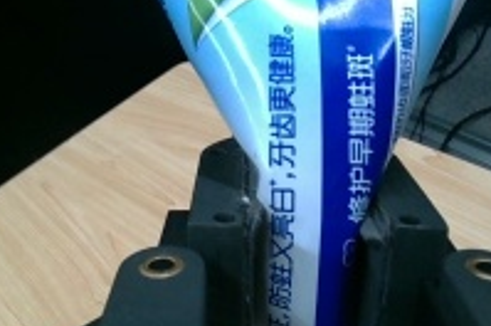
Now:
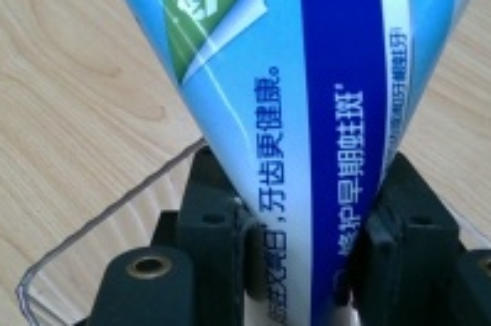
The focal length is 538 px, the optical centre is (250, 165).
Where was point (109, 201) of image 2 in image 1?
out of view
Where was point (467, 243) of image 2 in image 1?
out of view
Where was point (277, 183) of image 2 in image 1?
moved
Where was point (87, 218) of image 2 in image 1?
out of view
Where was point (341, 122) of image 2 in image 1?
moved
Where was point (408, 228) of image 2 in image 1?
on the gripper
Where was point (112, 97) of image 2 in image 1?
hidden
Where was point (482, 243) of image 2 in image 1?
out of view
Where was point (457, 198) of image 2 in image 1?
out of view
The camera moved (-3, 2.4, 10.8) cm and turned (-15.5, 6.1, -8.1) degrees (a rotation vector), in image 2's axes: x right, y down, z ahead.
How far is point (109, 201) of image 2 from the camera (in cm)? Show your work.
Same point in image 1: out of view, so can't triangulate
Depth by eye ~ 25.5 cm
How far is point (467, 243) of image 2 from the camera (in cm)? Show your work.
Same point in image 1: out of view, so can't triangulate
Depth by eye ~ 24.1 cm
